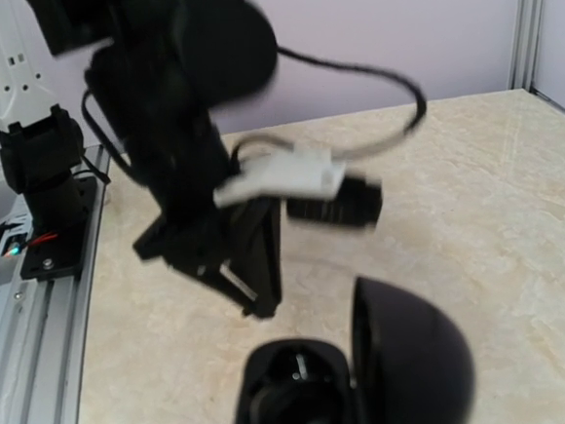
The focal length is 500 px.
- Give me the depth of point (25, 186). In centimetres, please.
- 50.4 centimetres
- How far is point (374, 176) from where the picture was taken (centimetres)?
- 61.1 centimetres
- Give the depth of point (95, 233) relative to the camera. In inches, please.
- 22.2 inches
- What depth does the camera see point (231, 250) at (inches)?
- 11.4 inches
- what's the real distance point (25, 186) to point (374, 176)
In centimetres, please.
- 40.8 centimetres
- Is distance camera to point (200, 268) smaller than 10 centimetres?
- nope
